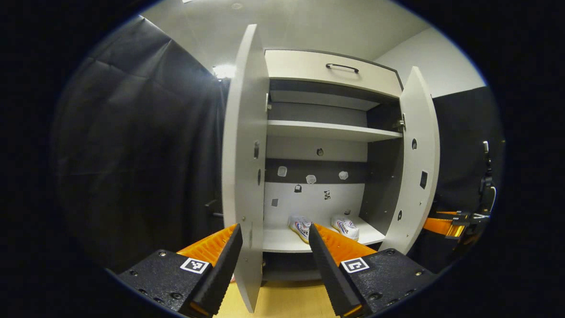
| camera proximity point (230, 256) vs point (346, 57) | point (230, 256) |
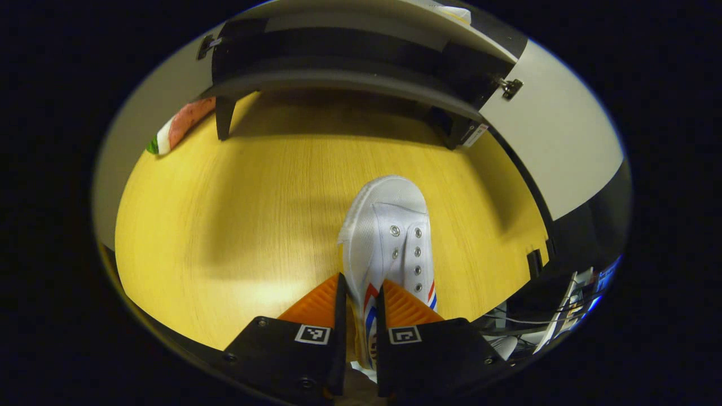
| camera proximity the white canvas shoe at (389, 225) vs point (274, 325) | point (274, 325) |
